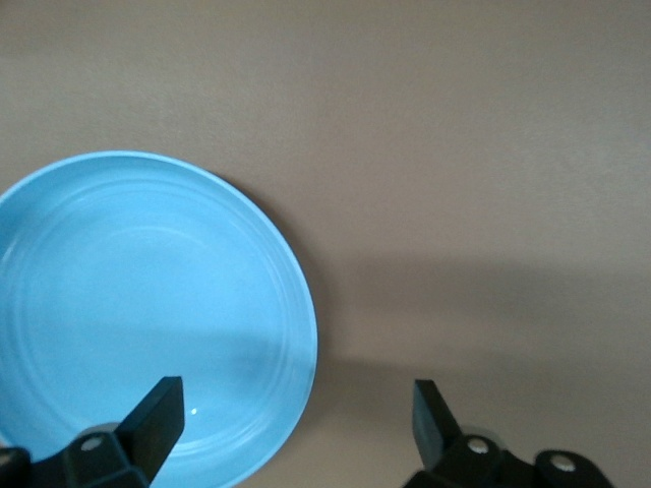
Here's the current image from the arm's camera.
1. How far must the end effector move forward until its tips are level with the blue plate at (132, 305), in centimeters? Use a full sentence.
The fingertips would draw level with the blue plate at (132, 305) after a forward move of 6.9 centimeters.
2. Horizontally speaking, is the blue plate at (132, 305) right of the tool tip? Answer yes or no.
No
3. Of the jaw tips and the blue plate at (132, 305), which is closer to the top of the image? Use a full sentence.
The blue plate at (132, 305) is nearer the top of the image than the jaw tips.
